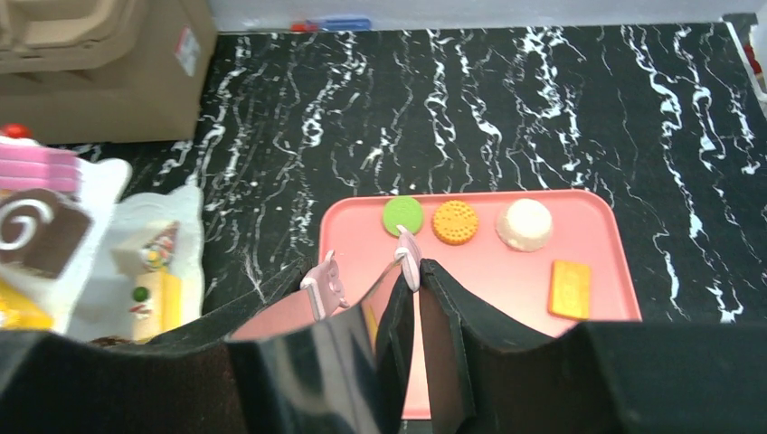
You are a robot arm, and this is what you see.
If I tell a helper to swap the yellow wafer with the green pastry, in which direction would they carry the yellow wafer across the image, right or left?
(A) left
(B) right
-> (A)
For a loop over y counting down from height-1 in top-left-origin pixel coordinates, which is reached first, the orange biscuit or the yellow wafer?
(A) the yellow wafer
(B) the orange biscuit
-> (A)
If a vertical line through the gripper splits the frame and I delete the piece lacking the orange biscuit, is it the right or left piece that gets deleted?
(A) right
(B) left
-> (B)
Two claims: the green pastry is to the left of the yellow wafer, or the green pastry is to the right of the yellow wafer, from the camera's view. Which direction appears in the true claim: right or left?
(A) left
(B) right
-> (A)
